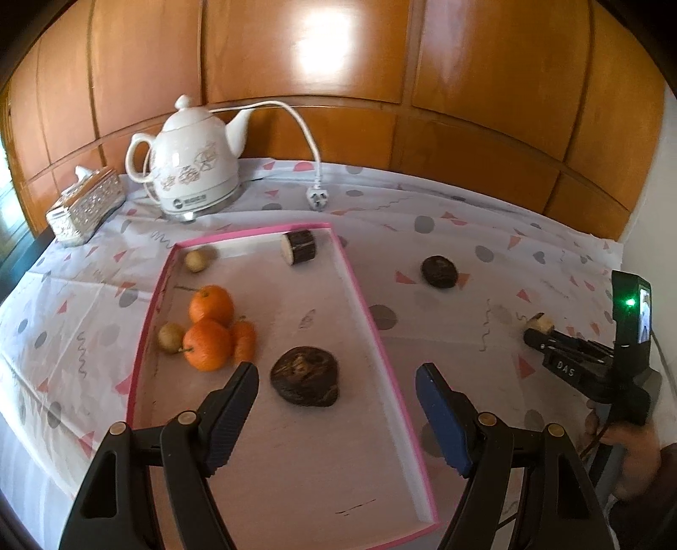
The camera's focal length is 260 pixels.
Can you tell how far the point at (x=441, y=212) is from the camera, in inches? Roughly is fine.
15
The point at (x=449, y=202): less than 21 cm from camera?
No.
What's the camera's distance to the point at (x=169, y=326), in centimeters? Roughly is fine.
18
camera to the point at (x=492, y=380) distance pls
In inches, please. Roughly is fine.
8
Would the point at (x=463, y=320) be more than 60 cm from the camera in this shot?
No.
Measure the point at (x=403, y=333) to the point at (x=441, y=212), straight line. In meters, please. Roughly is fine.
0.27
